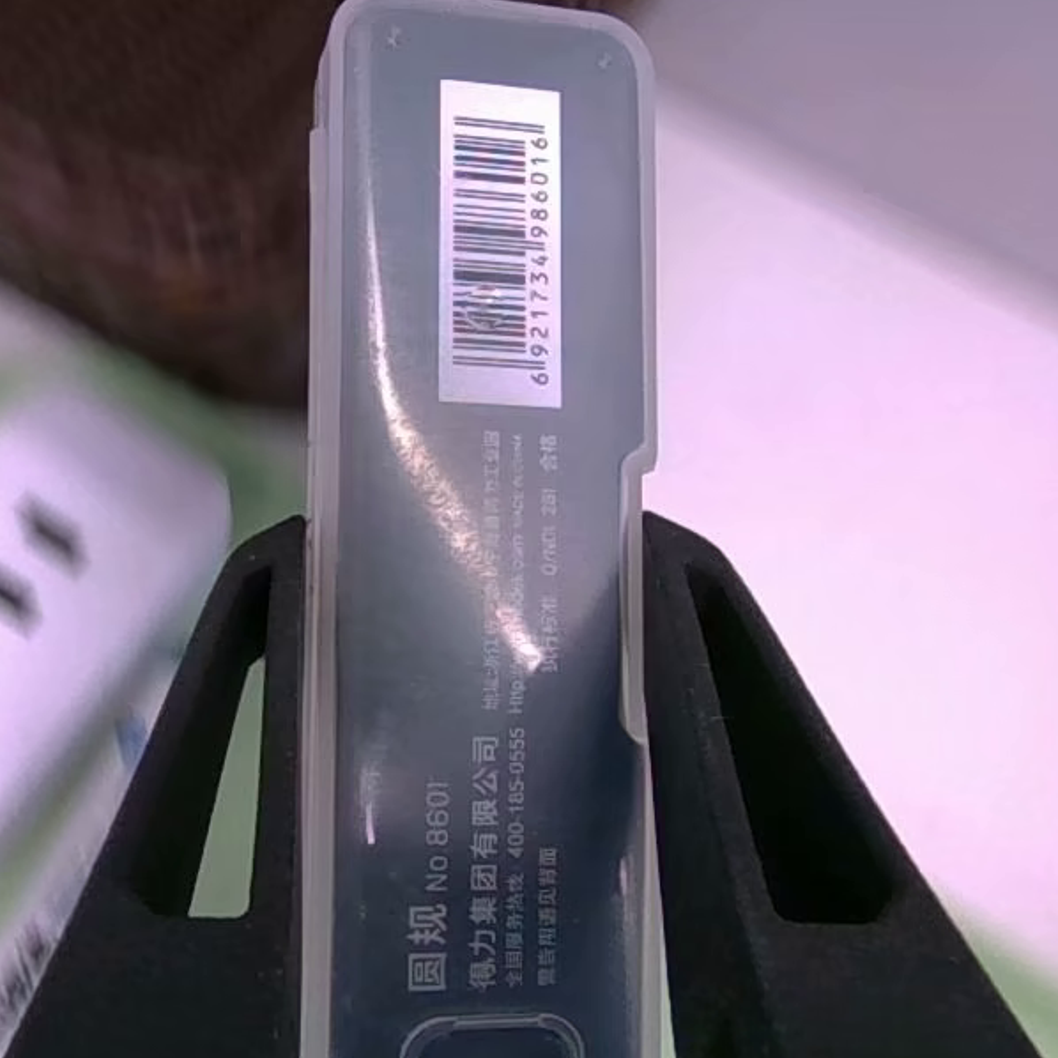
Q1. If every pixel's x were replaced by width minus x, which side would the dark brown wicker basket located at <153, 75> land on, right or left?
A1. right

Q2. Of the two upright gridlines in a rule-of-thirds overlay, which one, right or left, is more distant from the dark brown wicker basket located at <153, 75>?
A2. right

